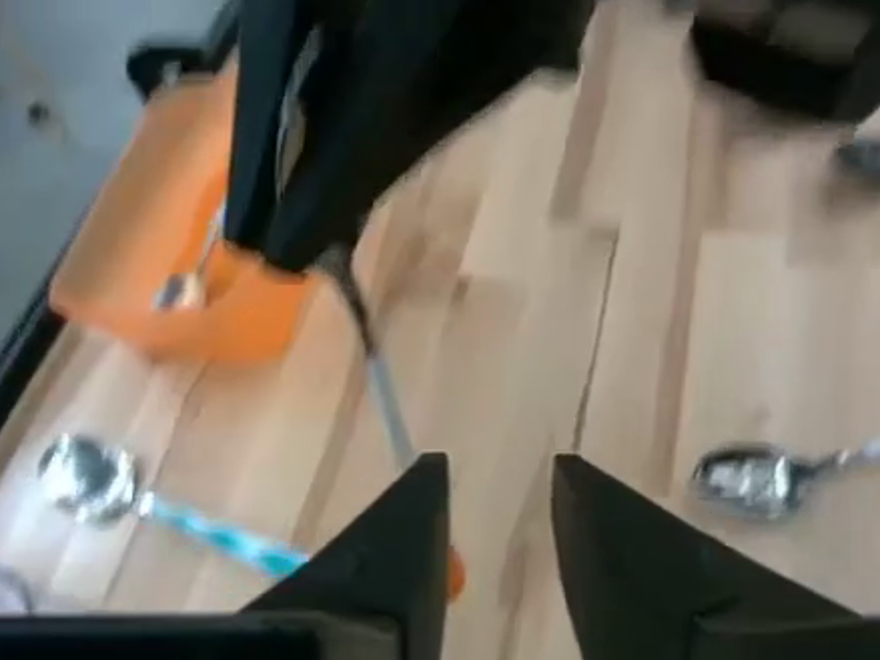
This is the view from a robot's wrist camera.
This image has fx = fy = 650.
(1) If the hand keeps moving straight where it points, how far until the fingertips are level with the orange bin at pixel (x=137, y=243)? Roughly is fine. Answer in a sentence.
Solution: Only counting the approach direction, the orange bin at pixel (x=137, y=243) is forward of the fingertip plane by 33 centimetres.
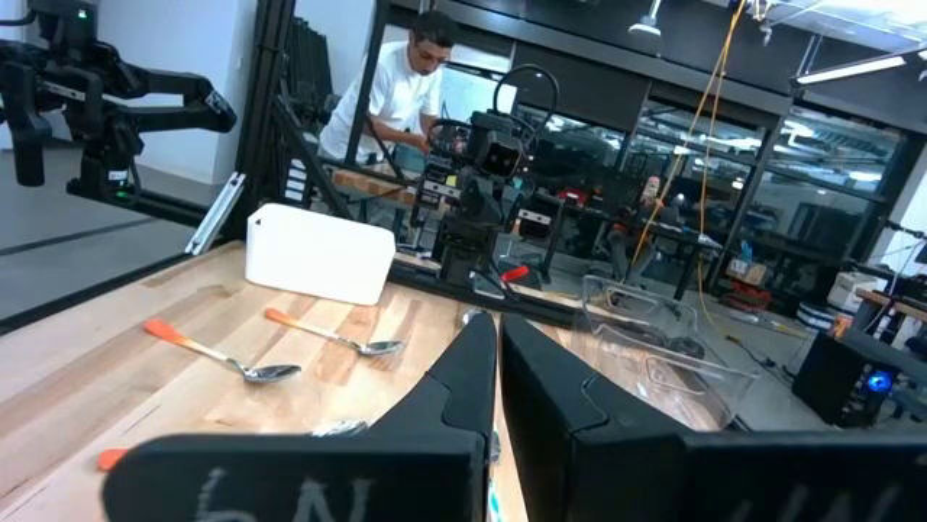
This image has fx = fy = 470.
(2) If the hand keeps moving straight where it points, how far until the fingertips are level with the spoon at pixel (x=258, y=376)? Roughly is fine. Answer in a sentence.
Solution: Only counting the approach direction, the spoon at pixel (x=258, y=376) is forward of the fingertip plane by 23 centimetres.
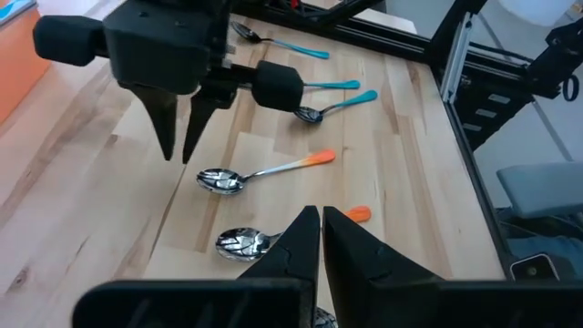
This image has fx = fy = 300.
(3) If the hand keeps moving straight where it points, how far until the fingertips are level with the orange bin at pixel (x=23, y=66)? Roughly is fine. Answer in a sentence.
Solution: Only counting the approach direction, the orange bin at pixel (x=23, y=66) is forward of the fingertip plane by 23 centimetres.
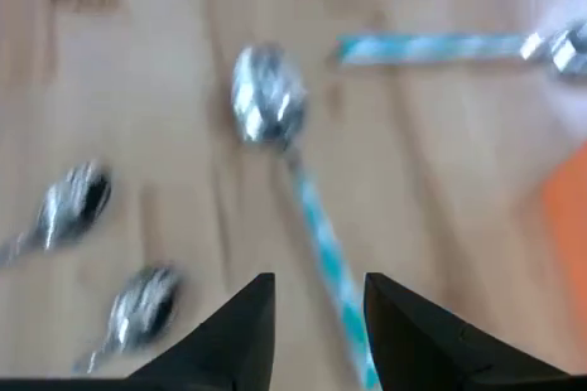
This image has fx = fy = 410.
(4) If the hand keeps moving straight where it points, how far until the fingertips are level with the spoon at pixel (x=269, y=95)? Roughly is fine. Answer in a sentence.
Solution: Only counting the approach direction, the spoon at pixel (x=269, y=95) is forward of the fingertip plane by 15 centimetres.
